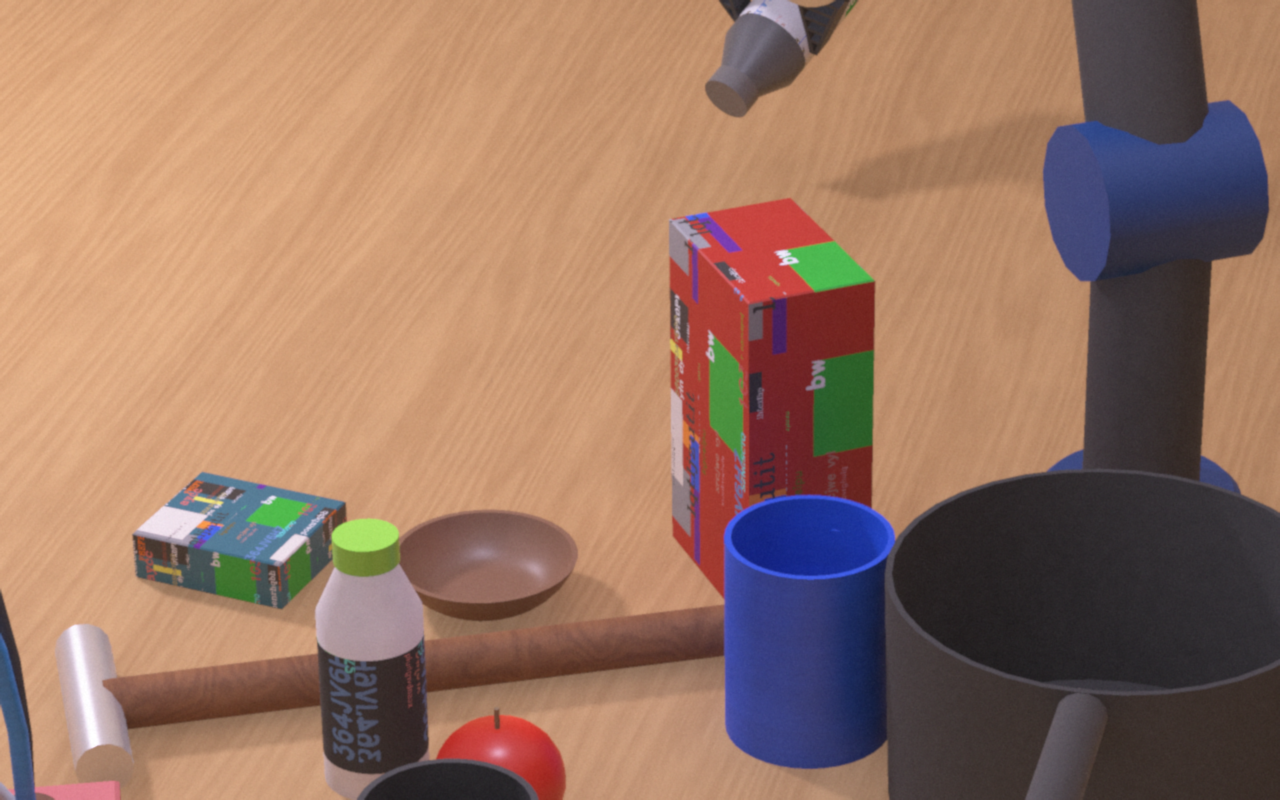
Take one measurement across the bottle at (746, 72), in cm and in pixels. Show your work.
Real size ≈ 7.5 cm
Edge pixels: (718, 108), (798, 9)
Size in the image = √((798 − 718)² + (108 − 9)²) = 127 px
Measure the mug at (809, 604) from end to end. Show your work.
Real size ≈ 12.8 cm
Edge pixels: (809, 495), (809, 768)
Size in the image = 768 − 495 = 273 px
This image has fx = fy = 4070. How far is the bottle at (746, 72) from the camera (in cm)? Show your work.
Distance from the camera = focal length × real size ÷ size in the image = 4070 × 7.5 ÷ 127 = 240.4 cm
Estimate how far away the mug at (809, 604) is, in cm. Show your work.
Distance from the camera = focal length × real size ÷ size in the image = 4070 × 12.8 ÷ 273 = 190.8 cm
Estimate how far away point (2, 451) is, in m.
2.167
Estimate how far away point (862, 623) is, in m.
1.854
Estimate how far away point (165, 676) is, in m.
1.913
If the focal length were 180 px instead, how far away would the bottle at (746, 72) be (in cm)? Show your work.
Distance from the camera = focal length × real size ÷ size in the image = 180 × 7.5 ÷ 127 = 10.6 cm
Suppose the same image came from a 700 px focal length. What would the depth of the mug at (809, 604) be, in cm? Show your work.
Distance from the camera = focal length × real size ÷ size in the image = 700 × 12.8 ÷ 273 = 32.8 cm
